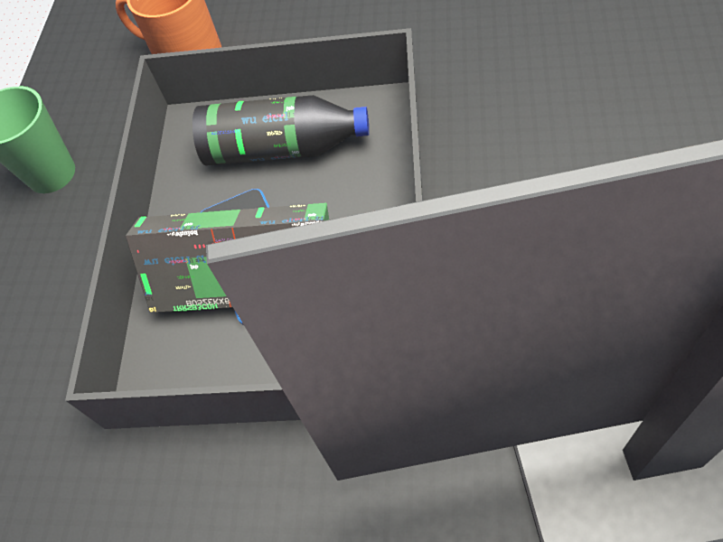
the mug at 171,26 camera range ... 79.1cm
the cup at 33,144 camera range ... 72.3cm
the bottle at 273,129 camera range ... 71.8cm
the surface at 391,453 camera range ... 47.5cm
